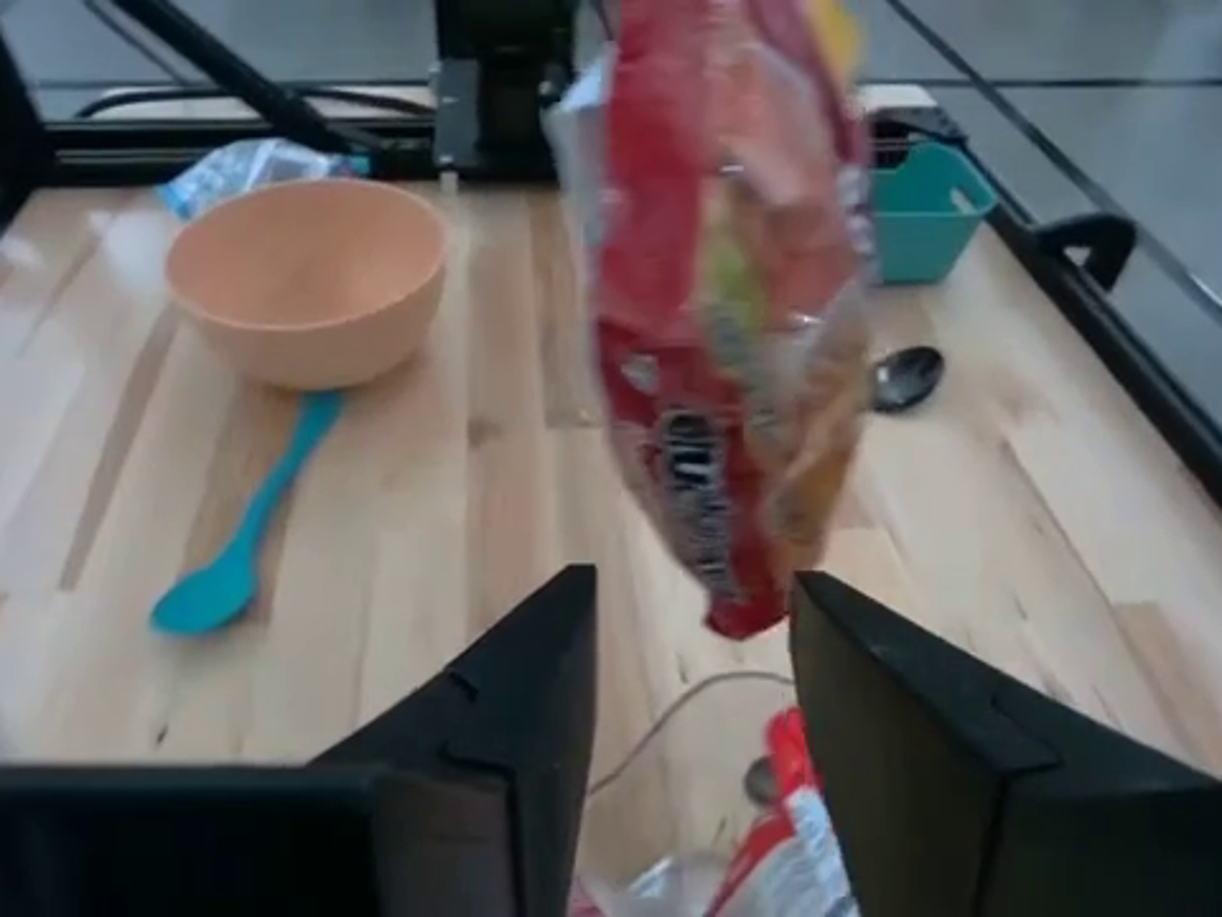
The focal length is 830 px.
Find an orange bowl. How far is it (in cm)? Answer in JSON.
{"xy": [306, 266], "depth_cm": 50.8}
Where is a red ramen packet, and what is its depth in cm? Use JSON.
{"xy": [737, 245], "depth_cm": 9.6}
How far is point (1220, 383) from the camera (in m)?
1.917
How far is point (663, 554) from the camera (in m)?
0.405
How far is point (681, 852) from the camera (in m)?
0.308
